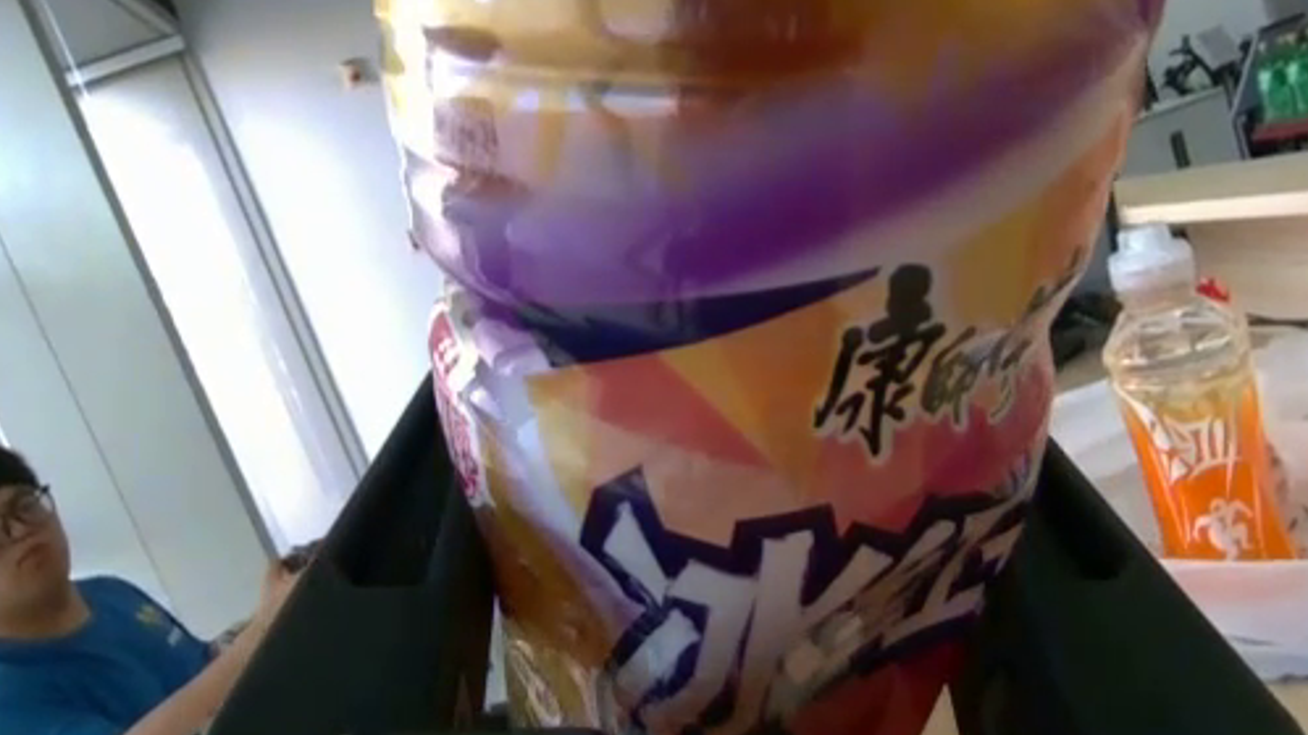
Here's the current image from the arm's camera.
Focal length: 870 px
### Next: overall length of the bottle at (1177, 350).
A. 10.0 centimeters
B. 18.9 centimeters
B

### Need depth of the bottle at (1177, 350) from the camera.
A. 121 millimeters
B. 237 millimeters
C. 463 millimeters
C

